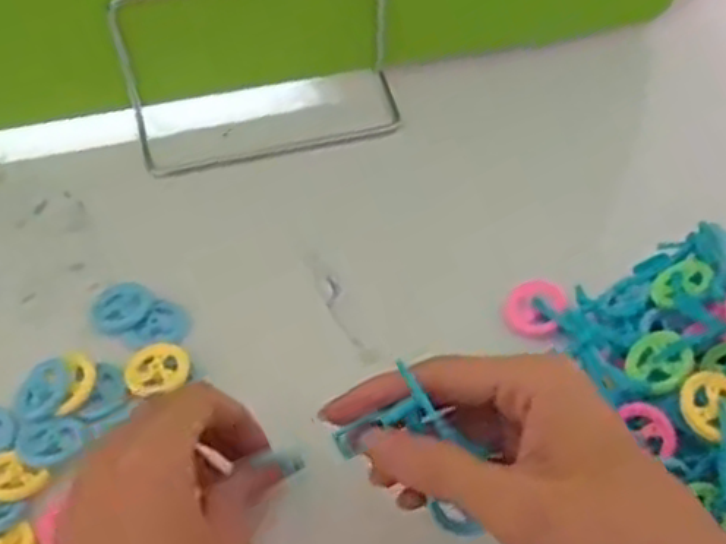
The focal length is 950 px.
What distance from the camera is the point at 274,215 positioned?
1.672 feet

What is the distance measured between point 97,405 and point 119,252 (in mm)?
99

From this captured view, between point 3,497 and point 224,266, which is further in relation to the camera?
point 224,266

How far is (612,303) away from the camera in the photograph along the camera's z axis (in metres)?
0.456

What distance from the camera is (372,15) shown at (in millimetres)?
530

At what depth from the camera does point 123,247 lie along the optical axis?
50.2 centimetres

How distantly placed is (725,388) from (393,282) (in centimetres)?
17.2

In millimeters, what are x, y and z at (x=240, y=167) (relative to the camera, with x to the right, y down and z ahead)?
(-68, -59, 530)

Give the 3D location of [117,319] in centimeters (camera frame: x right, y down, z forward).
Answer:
(-11.9, 2.3, 46.0)

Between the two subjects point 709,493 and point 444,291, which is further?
point 444,291

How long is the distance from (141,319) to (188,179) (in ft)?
0.333

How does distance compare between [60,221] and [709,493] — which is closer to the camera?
[709,493]

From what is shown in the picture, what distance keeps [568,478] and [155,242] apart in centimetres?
27.9

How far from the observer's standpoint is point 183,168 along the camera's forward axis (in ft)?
1.743

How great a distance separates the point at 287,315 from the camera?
0.475 metres

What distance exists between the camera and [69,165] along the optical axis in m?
0.530

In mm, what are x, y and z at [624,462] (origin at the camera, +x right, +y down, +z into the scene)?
(86, 63, 310)

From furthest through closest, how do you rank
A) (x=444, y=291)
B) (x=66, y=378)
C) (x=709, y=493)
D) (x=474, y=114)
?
(x=474, y=114), (x=444, y=291), (x=66, y=378), (x=709, y=493)

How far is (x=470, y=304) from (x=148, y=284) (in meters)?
0.165

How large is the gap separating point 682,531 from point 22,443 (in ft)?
0.909

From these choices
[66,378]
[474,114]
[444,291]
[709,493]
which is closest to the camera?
[709,493]

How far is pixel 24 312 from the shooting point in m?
0.477

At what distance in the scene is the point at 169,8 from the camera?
50.4 centimetres
